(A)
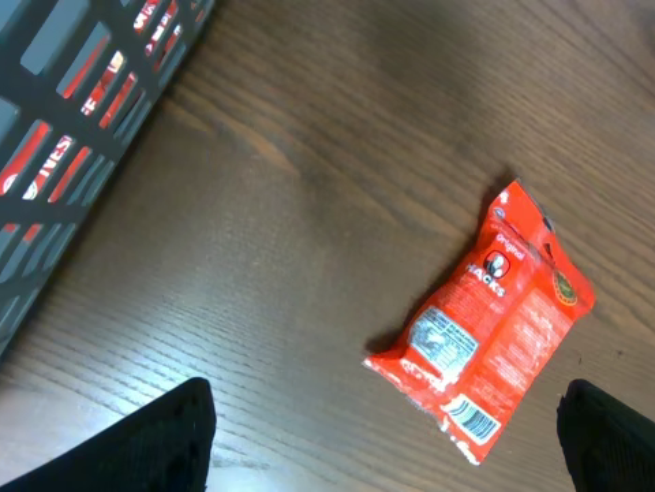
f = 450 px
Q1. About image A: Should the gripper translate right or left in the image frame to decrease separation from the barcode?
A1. right

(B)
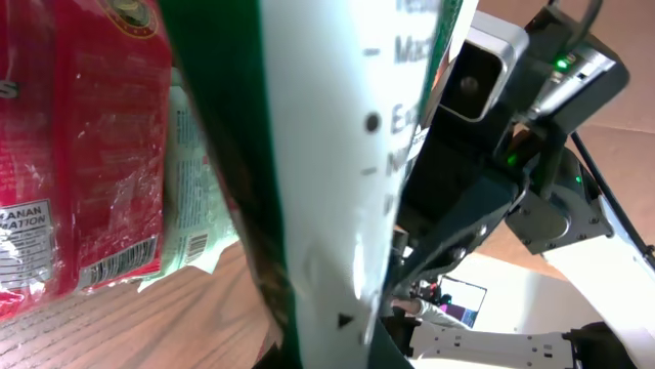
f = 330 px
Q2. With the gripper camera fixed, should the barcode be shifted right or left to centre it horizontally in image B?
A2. right

